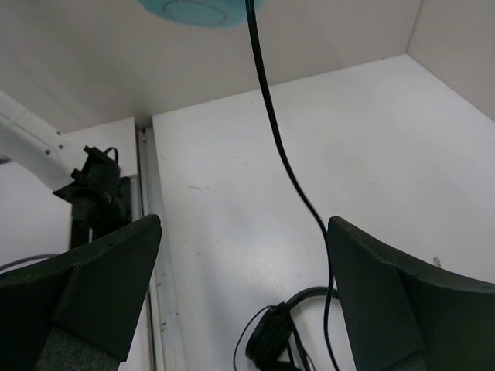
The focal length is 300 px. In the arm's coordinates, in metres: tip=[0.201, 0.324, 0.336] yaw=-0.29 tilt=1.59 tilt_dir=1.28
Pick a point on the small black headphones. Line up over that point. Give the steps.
Small black headphones: at (268, 339)
Going straight down, the gripper lands at: (267, 348)
Offset right in the picture: about 0.002 m
Offset up in the picture: about 0.008 m
Picture right, in the arm's axes = (cos(yaw), sin(yaw)) = (cos(-0.29), sin(-0.29)) = (0.958, -0.286)
Picture up, in the arm's axes = (-sin(yaw), cos(yaw)) = (0.286, 0.958)
Move = offset right * picture right + offset up * picture up = 0.002 * (0.958, -0.286) + 0.008 * (0.286, 0.958) = (0.004, 0.007) m
Goal = tip + move = (0.201, 0.324) + (0.004, 0.007) = (0.205, 0.331) m
Length of the move = sqrt(0.004^2 + 0.007^2) = 0.008 m
Lined up to begin with (within 0.02 m)? 0.008 < 0.02, so yes
